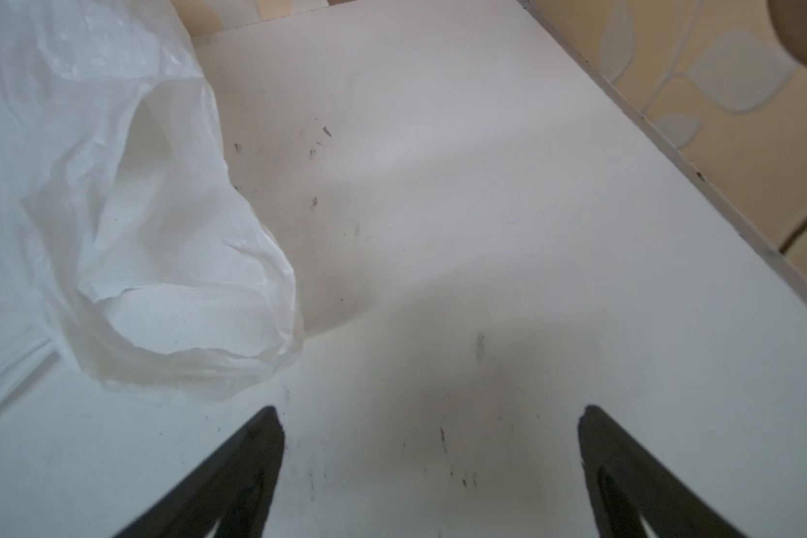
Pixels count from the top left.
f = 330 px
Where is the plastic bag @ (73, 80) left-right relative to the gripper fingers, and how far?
Estimate: 0.121 metres left.
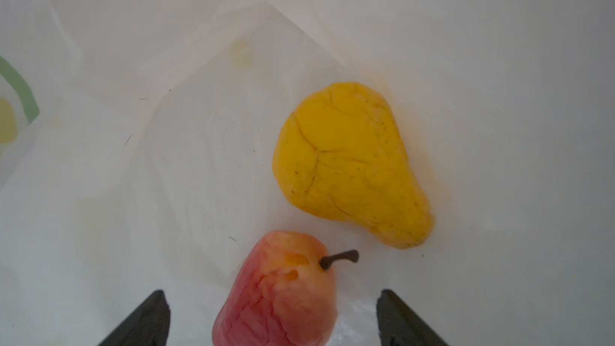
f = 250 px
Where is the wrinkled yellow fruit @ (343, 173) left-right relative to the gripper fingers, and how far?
Estimate: 0.037 metres right.
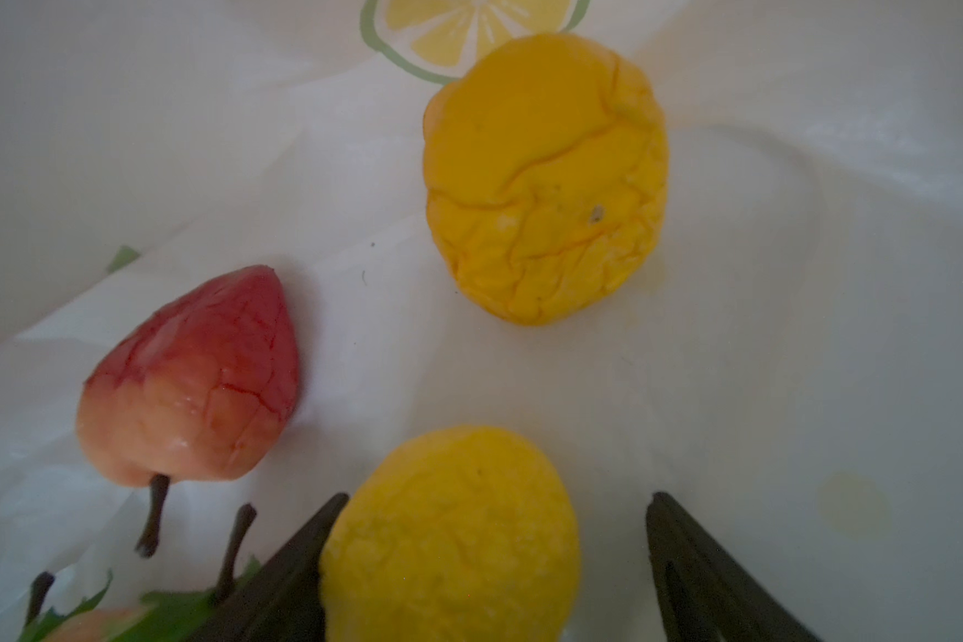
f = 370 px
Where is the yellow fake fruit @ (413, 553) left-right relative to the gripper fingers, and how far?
Estimate: 0.015 metres left.
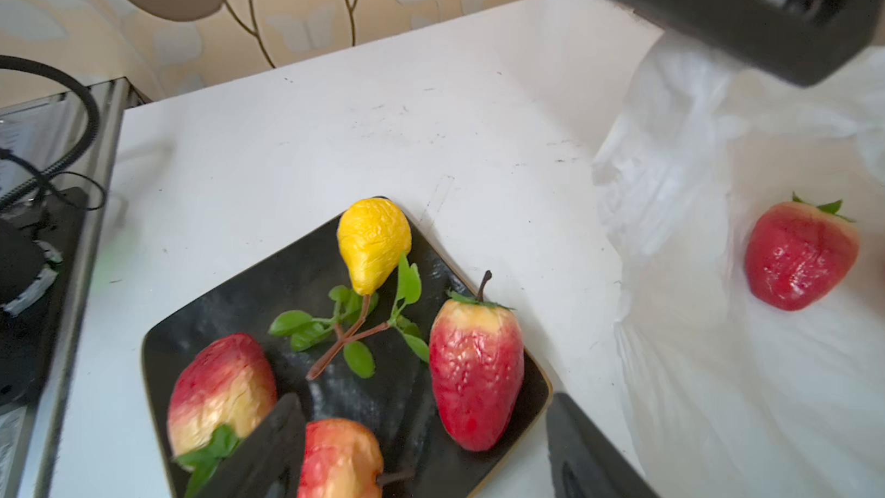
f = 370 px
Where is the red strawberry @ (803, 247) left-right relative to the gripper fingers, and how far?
Estimate: 0.255 metres right.
